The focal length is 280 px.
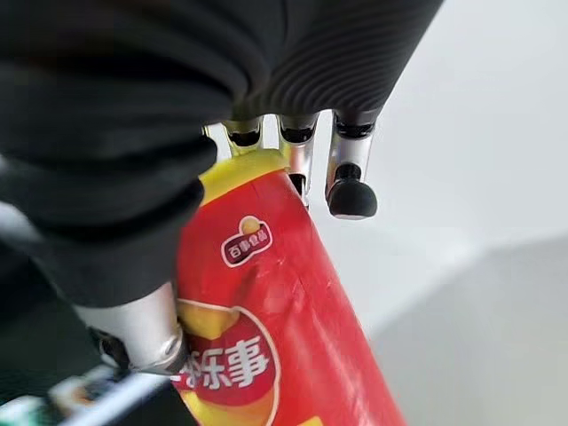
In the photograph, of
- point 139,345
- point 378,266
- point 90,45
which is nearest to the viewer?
point 90,45

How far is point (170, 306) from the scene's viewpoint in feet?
0.247

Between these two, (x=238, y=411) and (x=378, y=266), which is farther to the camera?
(x=378, y=266)

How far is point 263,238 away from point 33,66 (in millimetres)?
64

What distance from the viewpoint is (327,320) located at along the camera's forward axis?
3.67 inches

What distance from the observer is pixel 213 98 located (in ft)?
0.197

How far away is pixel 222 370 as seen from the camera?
0.276 ft

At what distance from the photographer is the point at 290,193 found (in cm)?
9.7

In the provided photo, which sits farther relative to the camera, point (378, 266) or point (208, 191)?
point (378, 266)

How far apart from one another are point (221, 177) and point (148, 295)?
0.142 ft

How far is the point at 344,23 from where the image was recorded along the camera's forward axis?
59mm

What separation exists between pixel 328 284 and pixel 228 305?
35 mm

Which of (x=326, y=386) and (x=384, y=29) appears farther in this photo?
(x=326, y=386)

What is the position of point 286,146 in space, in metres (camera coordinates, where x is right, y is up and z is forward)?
(0.007, 0.038, 0.135)

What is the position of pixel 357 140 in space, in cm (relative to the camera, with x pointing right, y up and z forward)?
(3.6, 3.6, 11.8)

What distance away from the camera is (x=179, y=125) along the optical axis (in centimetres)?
5.5

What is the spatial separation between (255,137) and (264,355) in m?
0.086

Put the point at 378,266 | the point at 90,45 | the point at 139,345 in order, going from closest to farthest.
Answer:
the point at 90,45 < the point at 139,345 < the point at 378,266

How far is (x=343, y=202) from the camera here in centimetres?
11.2

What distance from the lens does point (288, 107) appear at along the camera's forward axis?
0.285 feet

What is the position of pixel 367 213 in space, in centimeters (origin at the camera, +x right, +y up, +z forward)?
(3.8, 0.5, 11.0)

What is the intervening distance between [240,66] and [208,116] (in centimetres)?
1.3

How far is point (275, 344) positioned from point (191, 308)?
0.027m
